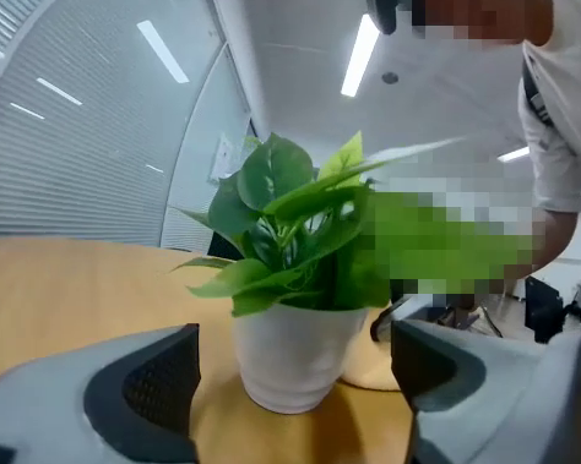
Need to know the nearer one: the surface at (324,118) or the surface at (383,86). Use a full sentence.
Depth-wise, of the surface at (324,118) and the surface at (383,86), the nearer is the surface at (383,86).

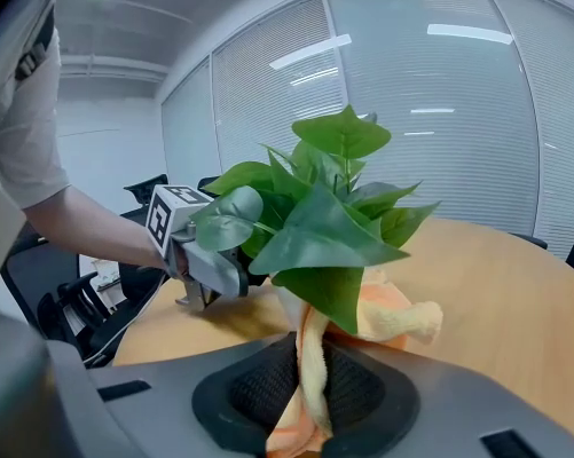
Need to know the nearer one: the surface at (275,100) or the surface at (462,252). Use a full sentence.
Depth-wise, of the surface at (275,100) and the surface at (462,252), the nearer is the surface at (462,252).

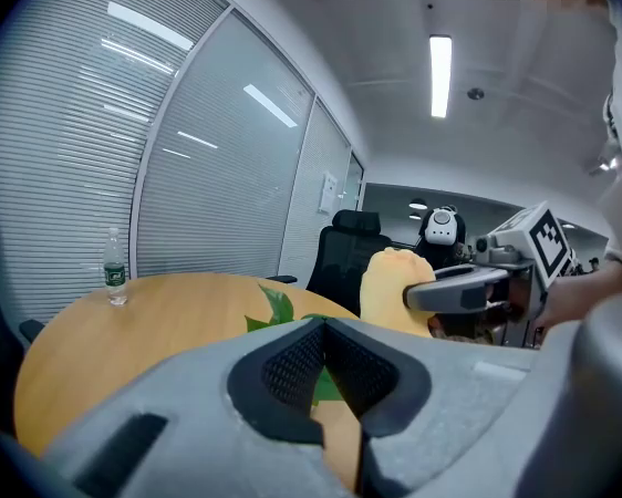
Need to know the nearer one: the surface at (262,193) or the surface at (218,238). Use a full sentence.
Depth-wise, of the surface at (262,193) and the surface at (218,238), the nearer is the surface at (218,238).

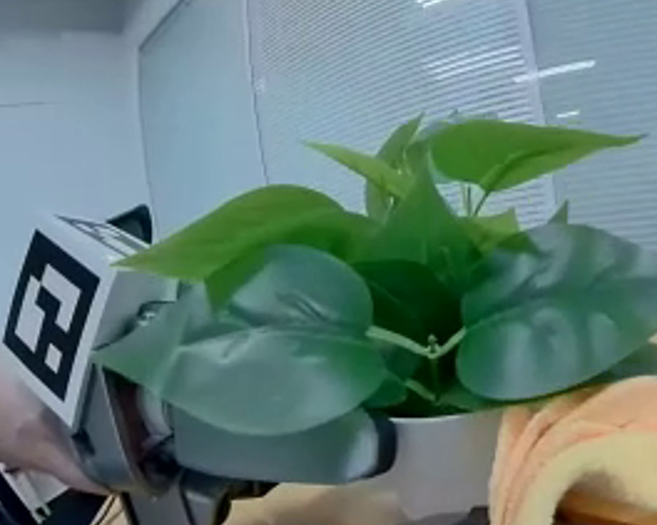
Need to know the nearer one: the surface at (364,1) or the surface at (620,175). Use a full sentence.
Depth-wise, of the surface at (364,1) and the surface at (620,175), the nearer is the surface at (620,175).

